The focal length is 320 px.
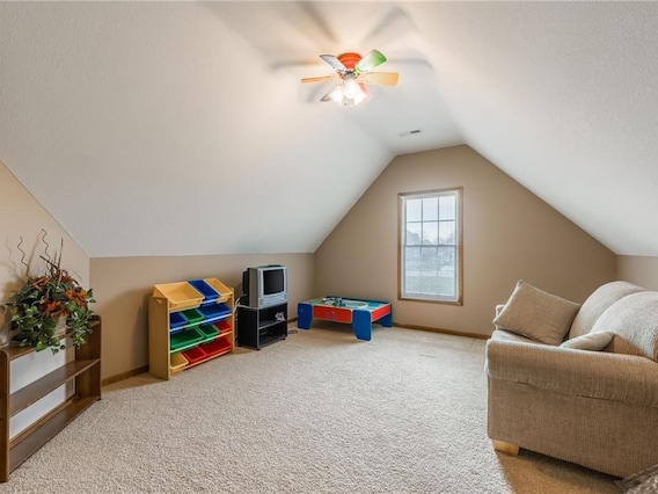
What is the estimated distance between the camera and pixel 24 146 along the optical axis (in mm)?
1907

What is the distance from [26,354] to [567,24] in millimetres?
3241

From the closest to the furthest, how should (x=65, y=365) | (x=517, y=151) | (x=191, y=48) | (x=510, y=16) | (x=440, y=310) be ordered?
(x=510, y=16) → (x=191, y=48) → (x=65, y=365) → (x=517, y=151) → (x=440, y=310)

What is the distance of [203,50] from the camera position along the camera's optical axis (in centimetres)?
205

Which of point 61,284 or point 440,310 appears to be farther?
point 440,310

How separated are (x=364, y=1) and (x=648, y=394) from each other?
8.22 ft

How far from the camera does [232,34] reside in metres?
2.06

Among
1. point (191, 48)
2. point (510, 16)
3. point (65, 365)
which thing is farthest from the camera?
point (65, 365)

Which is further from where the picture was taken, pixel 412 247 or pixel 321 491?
pixel 412 247

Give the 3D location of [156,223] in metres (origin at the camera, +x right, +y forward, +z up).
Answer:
(-1.67, 3.01, 0.23)

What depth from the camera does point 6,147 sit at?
1.88m

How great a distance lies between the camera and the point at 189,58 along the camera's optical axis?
80.7 inches

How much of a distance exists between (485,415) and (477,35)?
8.13 feet

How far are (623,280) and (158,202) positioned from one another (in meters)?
4.91

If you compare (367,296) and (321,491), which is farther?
(367,296)

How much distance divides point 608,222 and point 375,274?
287cm

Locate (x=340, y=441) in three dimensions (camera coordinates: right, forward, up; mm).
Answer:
(65, 2068, -1256)

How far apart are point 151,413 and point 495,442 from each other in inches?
93.7

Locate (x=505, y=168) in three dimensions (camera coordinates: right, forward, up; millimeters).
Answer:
(2161, 4037, 962)

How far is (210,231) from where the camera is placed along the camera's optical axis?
3.61 m

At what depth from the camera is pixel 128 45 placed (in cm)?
180

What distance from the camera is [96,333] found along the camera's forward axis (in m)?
2.50

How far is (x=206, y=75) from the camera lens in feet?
7.27
